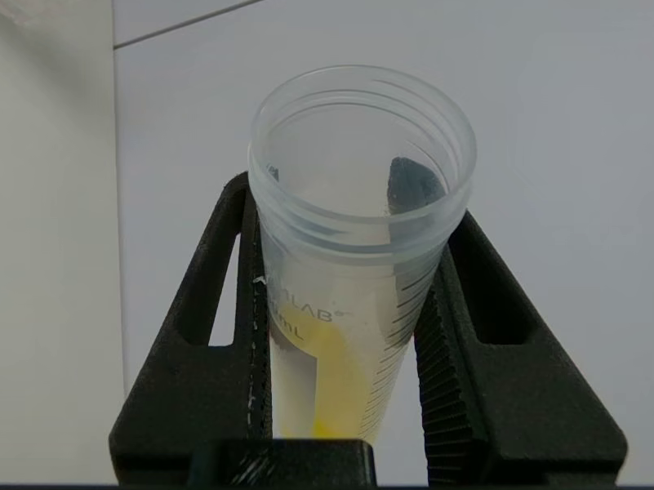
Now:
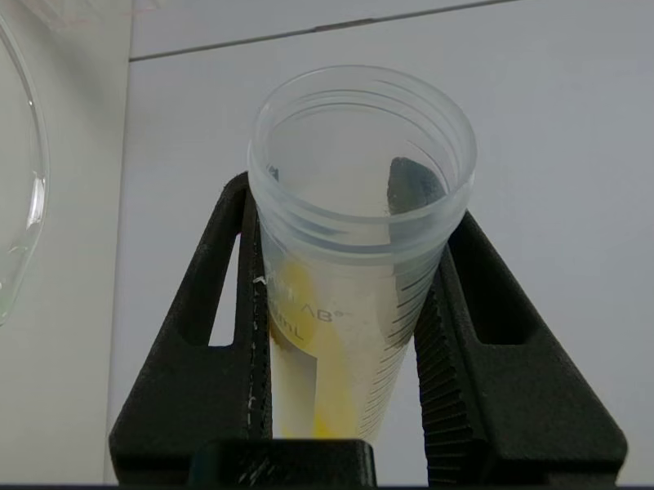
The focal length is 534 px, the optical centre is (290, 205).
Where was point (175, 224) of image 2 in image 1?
[173, 209]
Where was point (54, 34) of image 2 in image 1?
[22, 30]
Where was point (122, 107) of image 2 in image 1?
[111, 96]
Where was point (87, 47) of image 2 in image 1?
[64, 39]
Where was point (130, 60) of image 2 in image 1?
[114, 47]
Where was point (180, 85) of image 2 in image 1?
[165, 66]
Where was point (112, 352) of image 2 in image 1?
[123, 343]
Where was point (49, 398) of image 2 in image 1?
[53, 394]
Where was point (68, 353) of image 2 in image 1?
[71, 348]
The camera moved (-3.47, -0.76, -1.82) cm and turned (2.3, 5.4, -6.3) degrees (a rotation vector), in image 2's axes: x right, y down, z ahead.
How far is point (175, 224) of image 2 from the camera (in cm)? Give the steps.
Match in image 1: (173, 209)
Lens distortion: small
With the camera's turn undone = (173, 209) rotated by (-2.3, -5.4, 6.3) degrees = (118, 215)
Shift in x = 118 - 175 = -57 px
Pixels from centre = 118 - 290 = -172 px
Depth = (focal length * move right - pixels from centre * move ahead) / shift = (534 * (-3.47) - (-172) * (-1.82)) / (-57) = (-1852.98 - 313.04) / (-57) = -2166.02 / (-57) = 38.0 cm
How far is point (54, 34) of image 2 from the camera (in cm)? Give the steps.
Match in image 1: (22, 30)
Lens distortion: small
With the camera's turn undone = (22, 30) rotated by (-2.3, -5.4, 6.3) degrees = (-19, 13)
Shift in x = -19 - 54 = -73 px
Pixels from centre = -19 - 290 = -309 px
Depth = (focal length * move right - pixels from centre * move ahead) / shift = (534 * (-3.47) - (-309) * (-1.82)) / (-73) = (-1852.98 - 562.38) / (-73) = -2415.36 / (-73) = 33.1 cm
